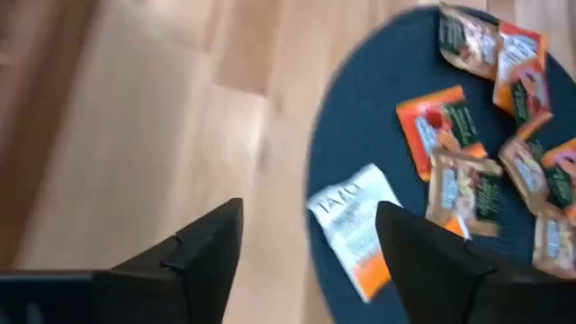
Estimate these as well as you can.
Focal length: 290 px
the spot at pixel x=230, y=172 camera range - 0.189 metres
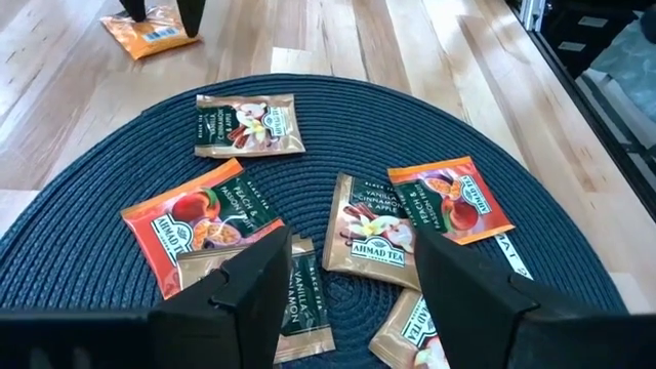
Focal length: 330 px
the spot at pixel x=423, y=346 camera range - 0.179 metres
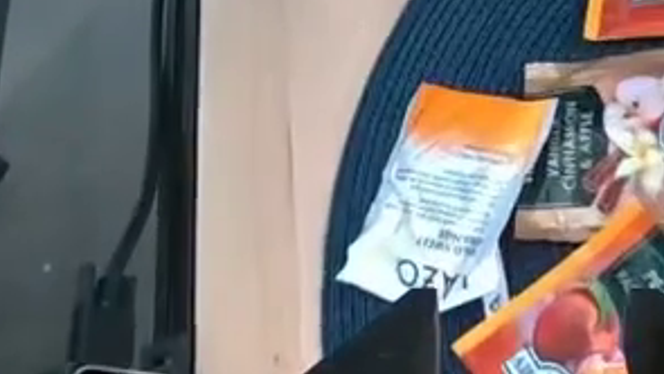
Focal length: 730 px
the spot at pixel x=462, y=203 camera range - 0.244 metres
